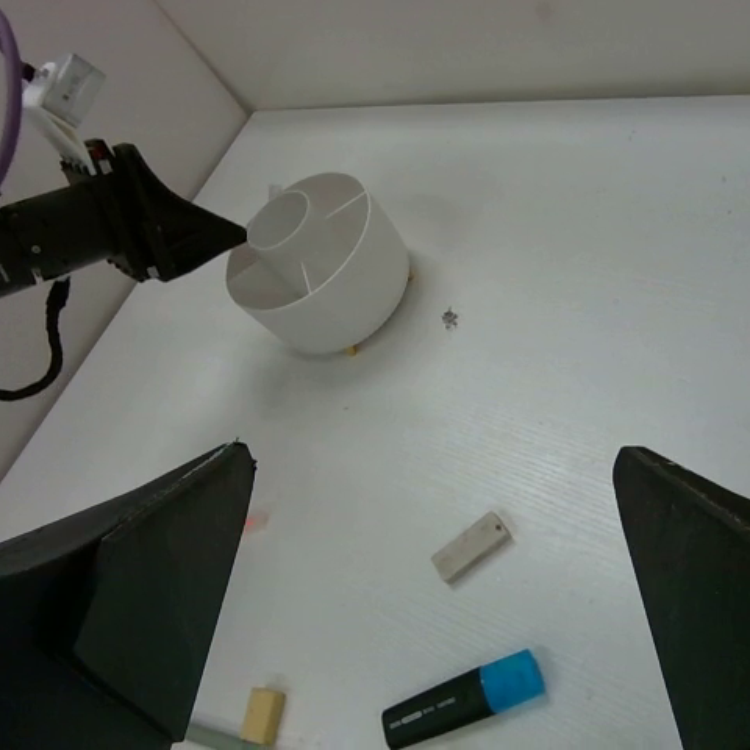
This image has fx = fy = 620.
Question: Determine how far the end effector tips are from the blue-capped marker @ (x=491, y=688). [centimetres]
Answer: About 26.7 centimetres.

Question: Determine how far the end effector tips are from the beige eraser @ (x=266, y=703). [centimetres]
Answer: About 36.0 centimetres.

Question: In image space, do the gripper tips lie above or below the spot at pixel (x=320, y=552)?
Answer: Above.

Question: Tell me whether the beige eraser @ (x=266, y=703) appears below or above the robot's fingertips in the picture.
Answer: Below.

